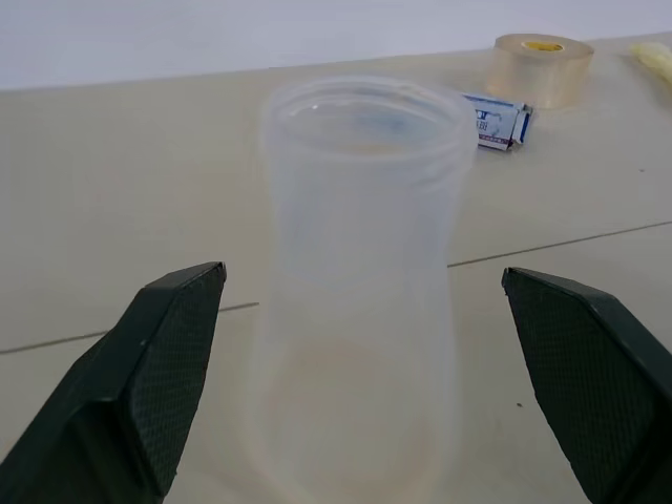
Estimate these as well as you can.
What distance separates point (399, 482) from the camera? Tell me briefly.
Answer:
The z-distance from the camera to point (399, 482) is 14.0 centimetres.
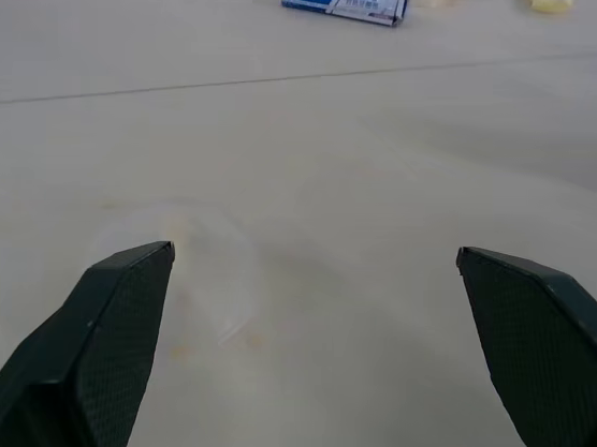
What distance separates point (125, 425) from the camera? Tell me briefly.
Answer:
The z-distance from the camera to point (125, 425) is 7.0 centimetres.
